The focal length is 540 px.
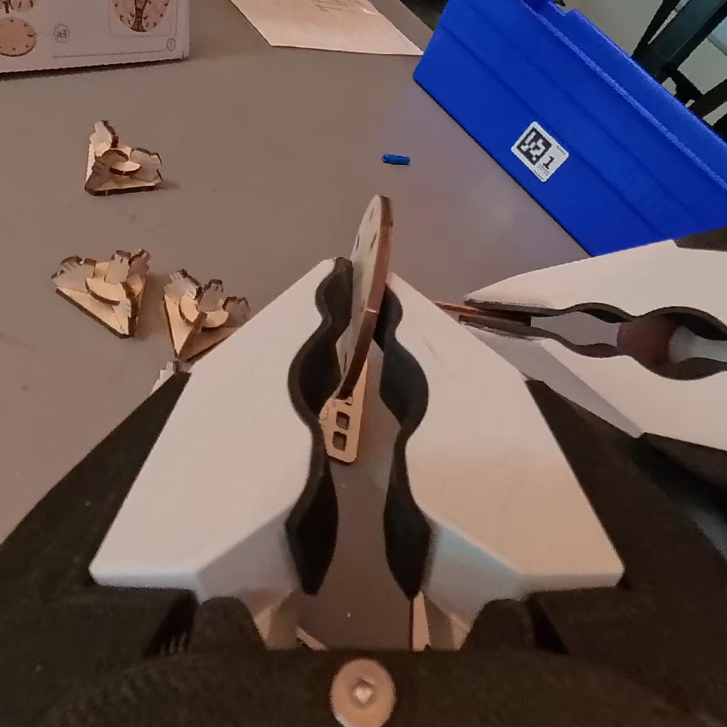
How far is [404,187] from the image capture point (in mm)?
345

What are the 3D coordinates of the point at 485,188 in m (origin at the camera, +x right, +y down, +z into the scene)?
(0.096, -0.138, 0.414)

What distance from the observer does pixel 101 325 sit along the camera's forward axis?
0.18 meters

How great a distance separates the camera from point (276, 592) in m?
0.07

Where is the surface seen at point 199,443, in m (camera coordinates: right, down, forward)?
(-0.025, 0.011, 0.083)

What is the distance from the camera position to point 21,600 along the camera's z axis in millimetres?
64

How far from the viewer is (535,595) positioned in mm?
65

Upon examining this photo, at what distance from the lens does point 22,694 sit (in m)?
0.06

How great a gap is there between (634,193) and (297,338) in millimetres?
386

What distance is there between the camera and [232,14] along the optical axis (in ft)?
1.18

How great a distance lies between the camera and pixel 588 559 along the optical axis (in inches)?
2.66

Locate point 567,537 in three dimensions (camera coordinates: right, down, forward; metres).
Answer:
(0.026, 0.021, 0.070)

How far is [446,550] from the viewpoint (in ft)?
0.23
